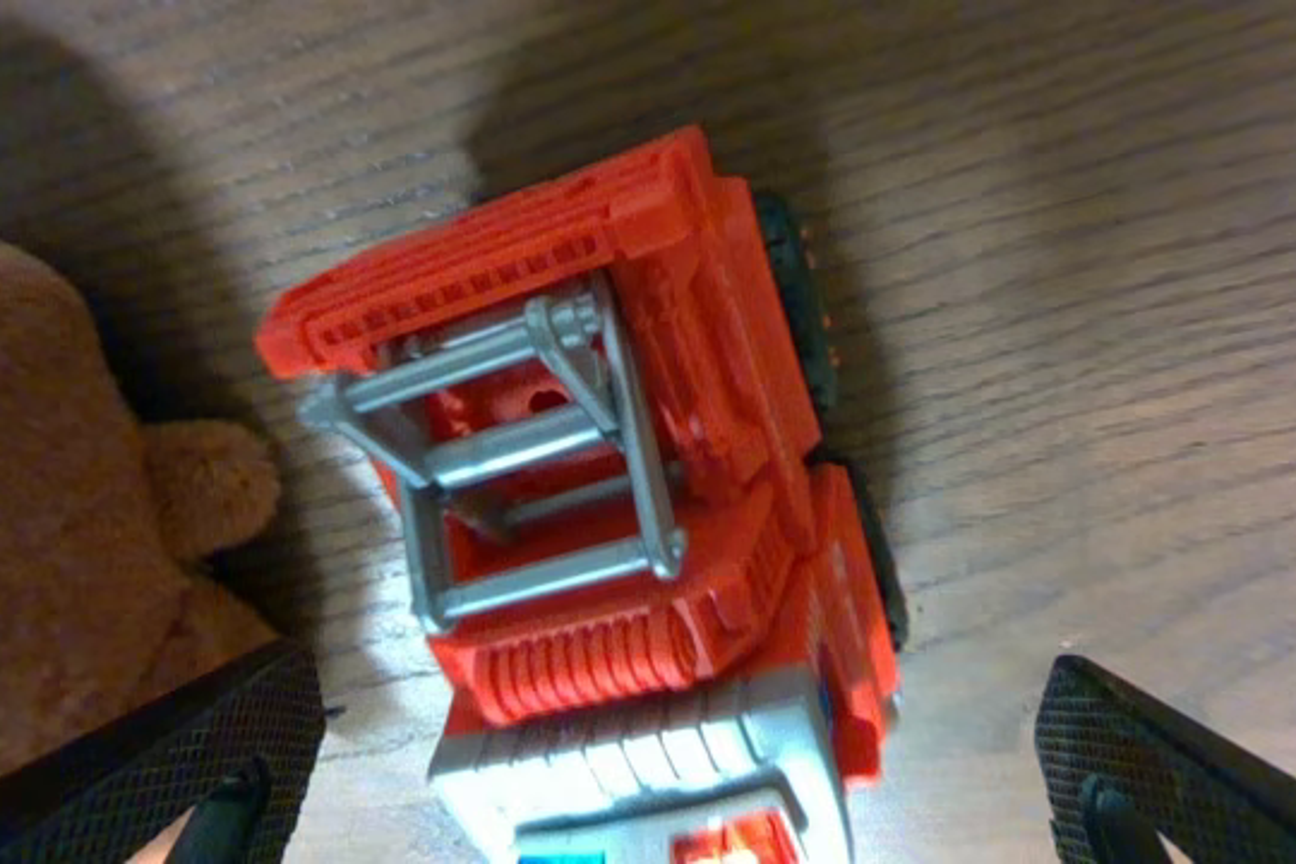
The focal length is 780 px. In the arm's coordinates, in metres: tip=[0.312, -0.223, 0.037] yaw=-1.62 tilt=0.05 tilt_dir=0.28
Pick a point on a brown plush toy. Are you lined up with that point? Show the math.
Brown plush toy: pixel (68, 502)
Going straight down, the gripper lands at: (665, 714)
Offset right in the image ≈ -0.086 m
Offset up in the image ≈ 0.017 m
Image right, in the arm's axes = (cos(yaw), sin(yaw)) = (cos(-1.62), sin(-1.62)) = (-0.049, -0.999)
Image up, in the arm's axes = (-sin(yaw), cos(yaw)) = (0.999, -0.049)
Move = offset right × image right + offset up × image up = -0.086 × (-0.049, -0.999) + 0.017 × (0.999, -0.049) = (0.021, 0.085) m
Target = tip + move = (0.312, -0.223) + (0.021, 0.085) = (0.333, -0.138) m
Length of the move = √(0.021² + 0.085²) = 0.088 m
Lined up (within 0.02 m)? 0.088 ≥ 0.02, so no
